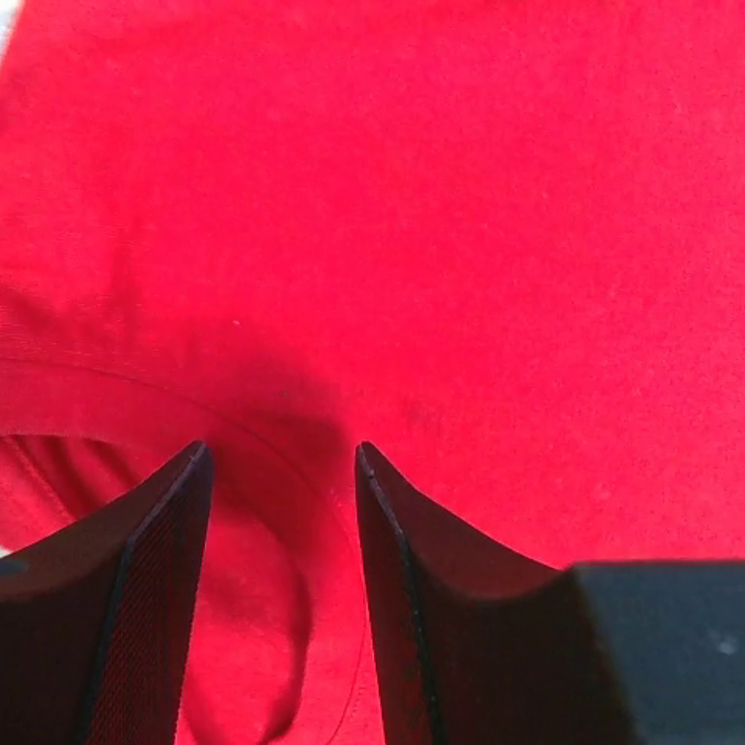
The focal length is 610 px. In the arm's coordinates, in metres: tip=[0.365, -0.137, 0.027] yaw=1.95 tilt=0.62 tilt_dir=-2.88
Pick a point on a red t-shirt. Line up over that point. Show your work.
Red t-shirt: pixel (481, 239)
Spot straight below the gripper: (277, 442)
Gap right in the image ≈ 0.051 m
Gap up in the image ≈ 0.051 m
Image right, in the arm's axes = (cos(yaw), sin(yaw)) = (cos(1.95), sin(1.95)) = (-0.370, 0.929)
Image up, in the arm's axes = (-sin(yaw), cos(yaw)) = (-0.929, -0.370)
Move = gap right * image right + gap up * image up = 0.051 * (-0.370, 0.929) + 0.051 * (-0.929, -0.370) = (-0.066, 0.029) m
Goal = tip + move = (0.365, -0.137) + (-0.066, 0.029) = (0.299, -0.108) m
Distance to move = sqrt((-0.066)^2 + 0.029^2) = 0.072 m
Lined up to begin with (within 0.02 m)? 0.072 >= 0.02, so no
